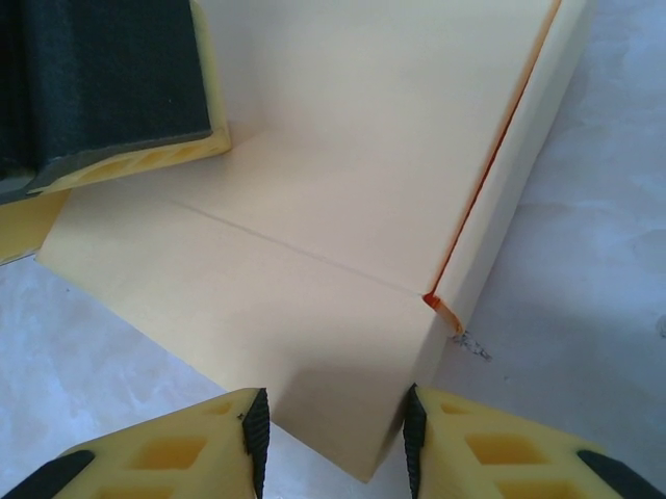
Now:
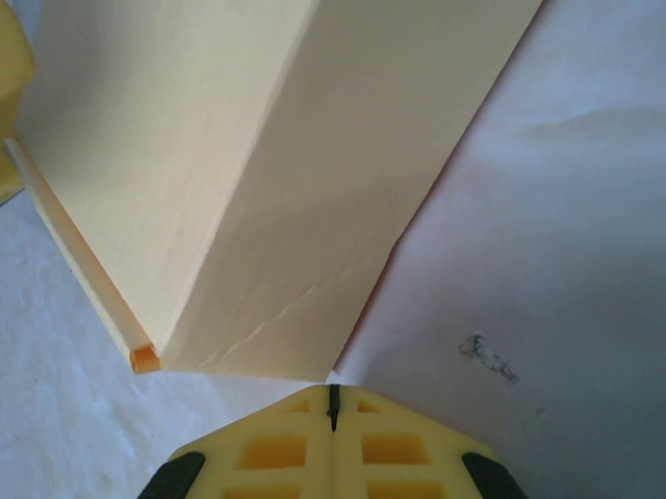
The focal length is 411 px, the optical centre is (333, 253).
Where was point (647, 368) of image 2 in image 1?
[567, 344]
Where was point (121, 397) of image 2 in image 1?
[112, 410]
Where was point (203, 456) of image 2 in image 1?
on the gripper
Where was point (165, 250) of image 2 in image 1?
[284, 239]
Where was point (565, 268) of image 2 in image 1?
[519, 288]
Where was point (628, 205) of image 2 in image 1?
[552, 253]
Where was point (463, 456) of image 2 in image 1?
on the gripper
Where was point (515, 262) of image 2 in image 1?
[489, 284]
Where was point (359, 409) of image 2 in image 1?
on the gripper
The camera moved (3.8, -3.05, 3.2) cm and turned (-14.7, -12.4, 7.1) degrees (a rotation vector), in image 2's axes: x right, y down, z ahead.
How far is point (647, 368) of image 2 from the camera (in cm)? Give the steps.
In image 1: (567, 344)
Lens distortion: small
Without the rotation = (567, 344) rotated by (14.7, 12.4, -7.1) degrees = (703, 203)
Shift in y = 203 − 368 = -165 px
Pixels from centre = 203 − 253 = -50 px
Depth = (focal length × move down − pixels from centre × move ahead) ÷ shift = (411 × (-3.05) − (-50) × 3.2) ÷ (-165) = (-1253.55 − (-160)) ÷ (-165) = -1093.55 ÷ (-165) = 6.6 cm
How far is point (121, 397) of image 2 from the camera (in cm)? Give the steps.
In image 1: (112, 410)
Lens distortion: small
Without the rotation = (112, 410) rotated by (14.7, 12.4, -7.1) degrees = (238, 307)
Shift in x = 238 − 121 = 117 px
Pixels from centre = 238 − 333 = -95 px
Depth = (focal length × move right − pixels from centre × move ahead) ÷ shift = (411 × 3.8 − (-95) × 3.2) ÷ 117 = (1561.8 − (-304)) ÷ 117 = 1865.8 ÷ 117 = 15.9 cm
